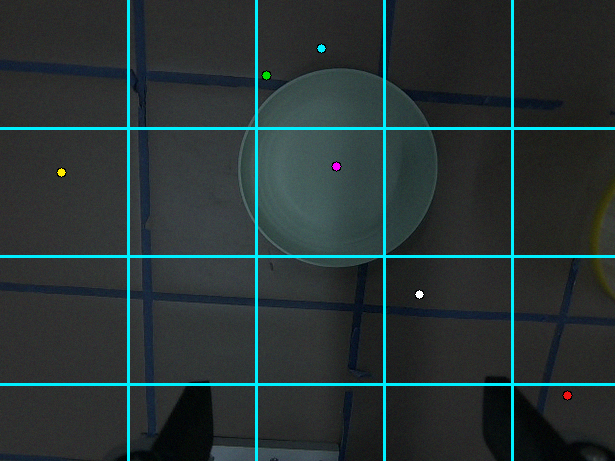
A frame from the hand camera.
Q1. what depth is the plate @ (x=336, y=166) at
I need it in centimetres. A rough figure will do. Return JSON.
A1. {"estimate_cm": 47}

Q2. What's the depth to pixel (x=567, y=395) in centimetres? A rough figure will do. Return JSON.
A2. {"estimate_cm": 55}

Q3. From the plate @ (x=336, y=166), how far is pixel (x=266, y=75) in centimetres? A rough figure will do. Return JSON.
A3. {"estimate_cm": 12}

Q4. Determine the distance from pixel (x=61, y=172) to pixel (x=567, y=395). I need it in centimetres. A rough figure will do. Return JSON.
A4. {"estimate_cm": 64}

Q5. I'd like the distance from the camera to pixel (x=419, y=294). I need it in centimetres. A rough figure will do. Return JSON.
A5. {"estimate_cm": 51}

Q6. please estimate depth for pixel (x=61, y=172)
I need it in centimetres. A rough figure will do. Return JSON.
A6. {"estimate_cm": 47}

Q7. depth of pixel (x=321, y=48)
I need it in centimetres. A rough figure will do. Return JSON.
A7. {"estimate_cm": 44}

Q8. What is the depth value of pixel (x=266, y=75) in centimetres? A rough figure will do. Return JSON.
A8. {"estimate_cm": 44}

